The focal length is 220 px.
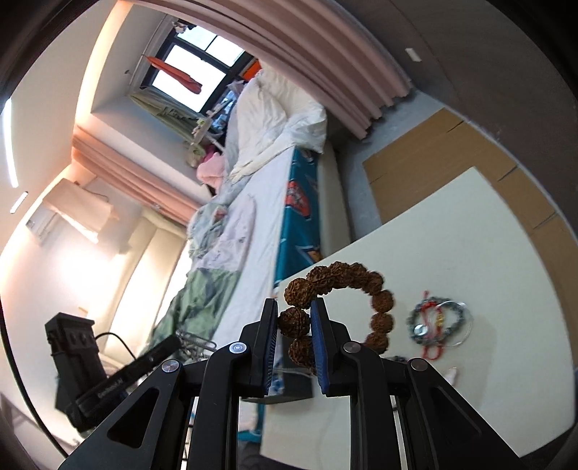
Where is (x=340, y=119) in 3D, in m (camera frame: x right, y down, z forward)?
(0.305, -0.811, 1.209)

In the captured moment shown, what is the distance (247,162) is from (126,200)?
6.131ft

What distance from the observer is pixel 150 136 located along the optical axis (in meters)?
1.77

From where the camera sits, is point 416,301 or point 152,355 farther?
point 416,301

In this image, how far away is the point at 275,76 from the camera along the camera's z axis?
129.3 cm

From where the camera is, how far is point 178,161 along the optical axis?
6.467 feet

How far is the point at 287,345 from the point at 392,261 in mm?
189

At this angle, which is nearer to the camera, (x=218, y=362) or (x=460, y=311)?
(x=218, y=362)

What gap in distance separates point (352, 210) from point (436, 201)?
89.7cm

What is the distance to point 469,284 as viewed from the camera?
0.19m

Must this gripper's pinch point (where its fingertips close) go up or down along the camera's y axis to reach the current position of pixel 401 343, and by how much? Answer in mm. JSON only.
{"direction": "down", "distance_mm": 74}

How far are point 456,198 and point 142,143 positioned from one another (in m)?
2.48

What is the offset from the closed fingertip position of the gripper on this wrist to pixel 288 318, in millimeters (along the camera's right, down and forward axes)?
(-3, 1, -14)

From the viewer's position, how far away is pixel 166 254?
220.7 cm

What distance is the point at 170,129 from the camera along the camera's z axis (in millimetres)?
1984

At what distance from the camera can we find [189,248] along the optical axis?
1227 millimetres

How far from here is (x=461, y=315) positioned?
177 millimetres

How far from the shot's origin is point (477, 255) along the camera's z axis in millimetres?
190

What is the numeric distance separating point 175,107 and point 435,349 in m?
2.63

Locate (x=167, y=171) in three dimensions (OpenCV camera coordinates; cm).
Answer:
(-127.8, -79.4, 191.8)

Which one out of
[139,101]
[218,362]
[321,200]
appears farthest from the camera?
[139,101]

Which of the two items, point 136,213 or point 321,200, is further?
point 136,213

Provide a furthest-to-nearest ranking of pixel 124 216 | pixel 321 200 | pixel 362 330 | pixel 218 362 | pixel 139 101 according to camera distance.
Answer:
pixel 124 216 → pixel 139 101 → pixel 321 200 → pixel 362 330 → pixel 218 362

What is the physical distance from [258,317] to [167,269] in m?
2.10

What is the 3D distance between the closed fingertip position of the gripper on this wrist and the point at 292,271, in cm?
42.0

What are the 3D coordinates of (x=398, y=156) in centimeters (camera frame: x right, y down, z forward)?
(58.2, -50.4, 104.5)

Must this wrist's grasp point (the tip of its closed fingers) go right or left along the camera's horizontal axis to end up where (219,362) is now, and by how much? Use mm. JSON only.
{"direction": "left", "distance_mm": 27}
